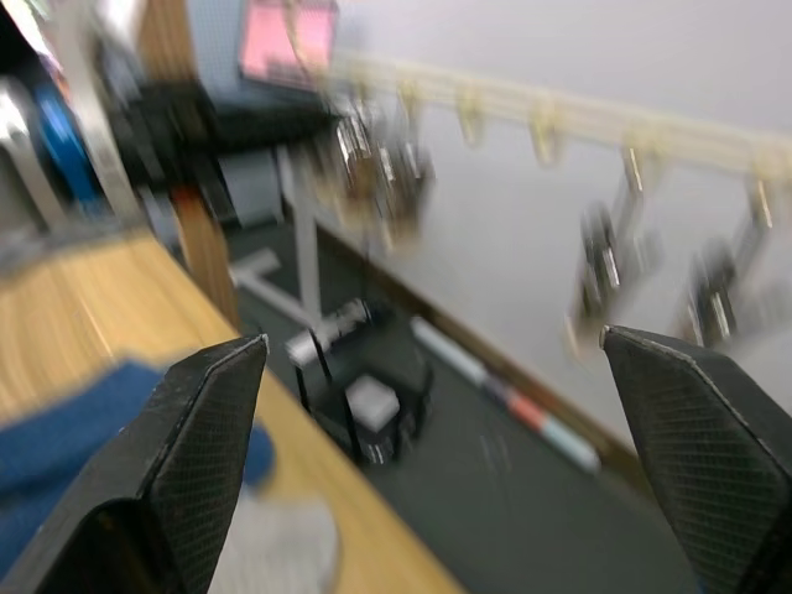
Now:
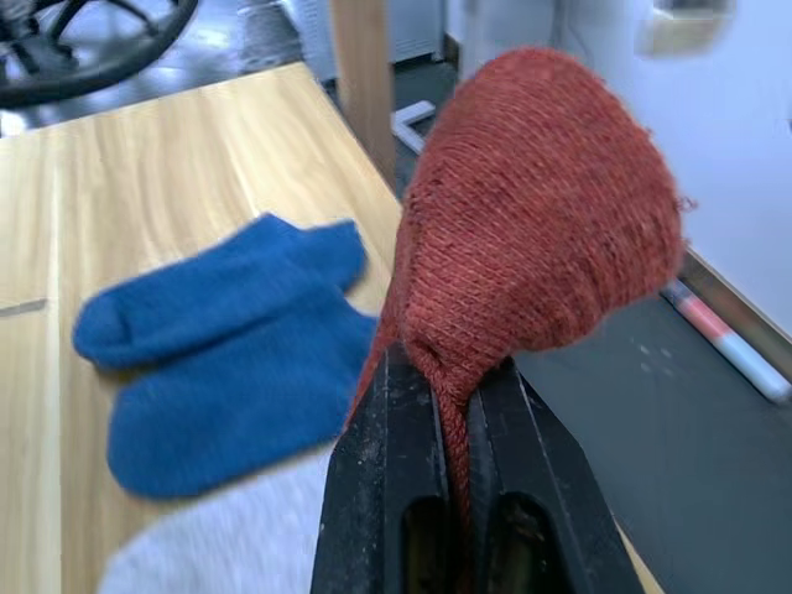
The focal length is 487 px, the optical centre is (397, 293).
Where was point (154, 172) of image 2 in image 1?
[6, 331]
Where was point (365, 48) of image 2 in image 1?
[203, 222]
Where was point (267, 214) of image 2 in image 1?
[123, 354]
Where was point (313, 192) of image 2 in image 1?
[163, 334]
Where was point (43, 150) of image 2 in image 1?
out of view
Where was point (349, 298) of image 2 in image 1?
hidden
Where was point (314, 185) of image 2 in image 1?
[164, 328]
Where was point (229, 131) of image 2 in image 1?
[83, 292]
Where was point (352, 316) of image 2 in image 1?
hidden
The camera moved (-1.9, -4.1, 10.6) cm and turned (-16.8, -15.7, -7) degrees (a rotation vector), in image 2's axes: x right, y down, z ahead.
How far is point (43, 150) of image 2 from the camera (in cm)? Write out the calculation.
Same point in image 1: out of view, so can't triangulate
Depth by eye ≈ 43.1 cm
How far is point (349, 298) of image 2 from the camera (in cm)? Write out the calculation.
Same point in image 1: hidden, so can't triangulate
Depth by eye ≈ 30.6 cm
